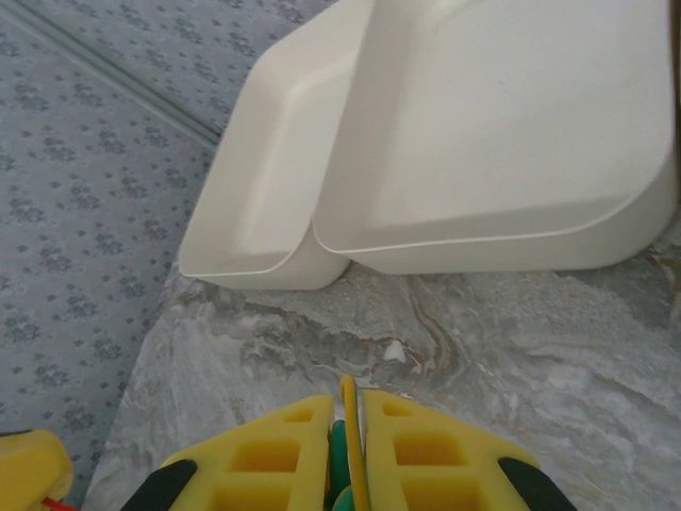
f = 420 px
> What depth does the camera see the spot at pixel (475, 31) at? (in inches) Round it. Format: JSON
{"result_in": 17}
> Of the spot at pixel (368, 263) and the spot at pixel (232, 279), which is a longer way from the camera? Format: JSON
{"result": "spot at pixel (232, 279)"}
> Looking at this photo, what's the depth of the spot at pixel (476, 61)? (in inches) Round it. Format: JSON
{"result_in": 16}
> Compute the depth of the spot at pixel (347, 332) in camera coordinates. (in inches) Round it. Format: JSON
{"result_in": 15}
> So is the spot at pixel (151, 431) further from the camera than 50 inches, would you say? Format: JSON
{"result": false}
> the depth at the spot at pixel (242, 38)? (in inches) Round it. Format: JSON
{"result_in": 25}
